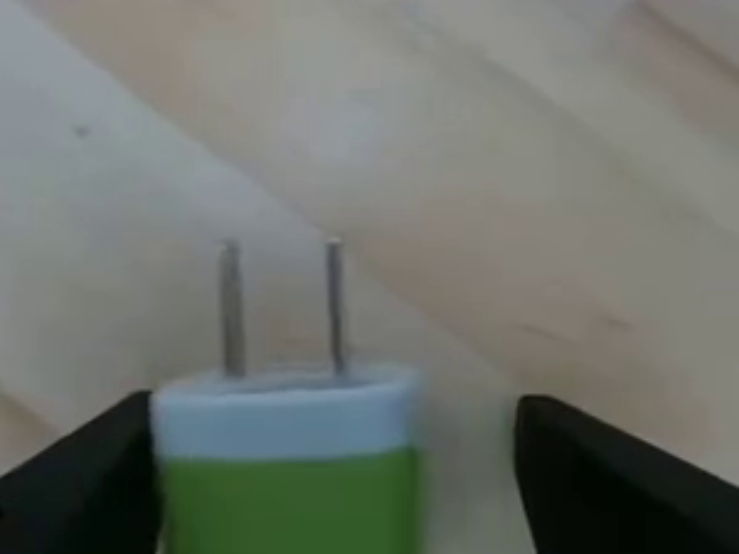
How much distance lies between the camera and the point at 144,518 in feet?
0.299

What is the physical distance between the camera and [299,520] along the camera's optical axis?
0.286 feet

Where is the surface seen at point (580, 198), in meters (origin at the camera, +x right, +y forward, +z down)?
(0.026, 0.107, -0.010)

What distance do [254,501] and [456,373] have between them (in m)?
0.032

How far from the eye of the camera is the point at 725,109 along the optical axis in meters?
0.110

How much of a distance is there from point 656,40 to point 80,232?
7.8 cm

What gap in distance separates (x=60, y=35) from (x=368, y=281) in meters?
0.051

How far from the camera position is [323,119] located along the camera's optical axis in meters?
0.103

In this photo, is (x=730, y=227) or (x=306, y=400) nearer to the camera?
(x=306, y=400)

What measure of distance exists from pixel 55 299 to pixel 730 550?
0.078 metres

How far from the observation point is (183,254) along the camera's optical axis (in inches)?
3.95

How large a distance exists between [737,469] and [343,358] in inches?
2.07

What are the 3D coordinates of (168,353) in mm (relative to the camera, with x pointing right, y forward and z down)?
(-26, 100, 10)

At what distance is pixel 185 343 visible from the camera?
0.100 metres

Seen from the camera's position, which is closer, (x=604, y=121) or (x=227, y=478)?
(x=227, y=478)

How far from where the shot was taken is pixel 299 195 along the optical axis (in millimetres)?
102

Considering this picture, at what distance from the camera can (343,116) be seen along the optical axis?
10.3 centimetres

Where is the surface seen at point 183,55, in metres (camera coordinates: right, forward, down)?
(-0.024, 0.101, -0.028)

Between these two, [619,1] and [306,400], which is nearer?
[306,400]

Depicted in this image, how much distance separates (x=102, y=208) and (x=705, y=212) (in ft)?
0.254

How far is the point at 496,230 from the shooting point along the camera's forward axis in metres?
0.106
